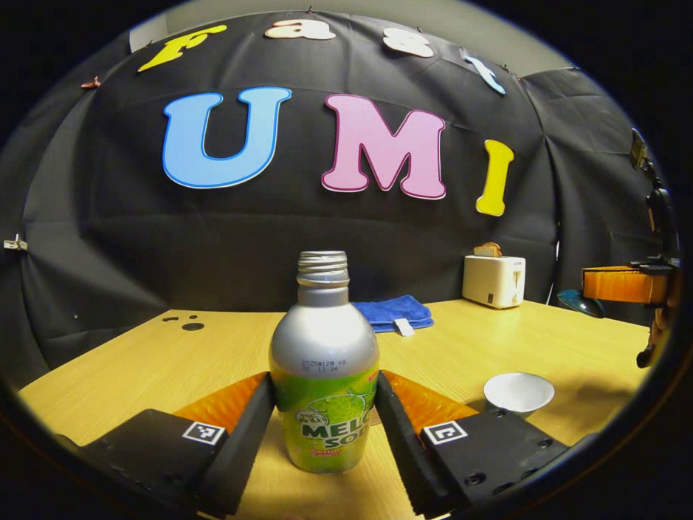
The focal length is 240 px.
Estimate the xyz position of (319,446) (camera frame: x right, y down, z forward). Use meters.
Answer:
(-0.013, 0.120, 0.095)

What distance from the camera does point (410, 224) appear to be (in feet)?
1.978

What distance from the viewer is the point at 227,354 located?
312 mm

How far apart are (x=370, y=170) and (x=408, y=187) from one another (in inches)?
4.42

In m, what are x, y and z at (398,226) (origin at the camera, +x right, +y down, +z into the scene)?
(0.133, -0.097, 0.593)

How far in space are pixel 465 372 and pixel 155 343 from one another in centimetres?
50.7

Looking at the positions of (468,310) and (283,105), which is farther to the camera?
(468,310)

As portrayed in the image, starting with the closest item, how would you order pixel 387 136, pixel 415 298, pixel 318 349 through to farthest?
pixel 318 349 < pixel 387 136 < pixel 415 298

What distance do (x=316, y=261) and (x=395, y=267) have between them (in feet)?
1.788

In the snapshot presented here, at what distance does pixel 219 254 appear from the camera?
47.8 cm

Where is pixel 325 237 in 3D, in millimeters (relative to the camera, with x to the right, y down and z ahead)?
(-49, -58, 541)

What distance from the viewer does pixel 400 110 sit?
0.501 metres

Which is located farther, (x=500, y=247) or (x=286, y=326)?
(x=500, y=247)

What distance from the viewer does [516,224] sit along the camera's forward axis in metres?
0.750

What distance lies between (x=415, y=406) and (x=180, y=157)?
0.584 metres

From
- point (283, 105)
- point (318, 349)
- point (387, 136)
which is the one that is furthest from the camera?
point (387, 136)

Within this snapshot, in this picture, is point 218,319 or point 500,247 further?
point 500,247

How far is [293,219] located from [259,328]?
273 millimetres

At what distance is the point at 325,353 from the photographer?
93mm

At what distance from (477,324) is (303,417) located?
504 mm

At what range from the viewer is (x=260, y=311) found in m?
0.555

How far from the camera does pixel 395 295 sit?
665 mm

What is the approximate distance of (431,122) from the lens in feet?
1.745
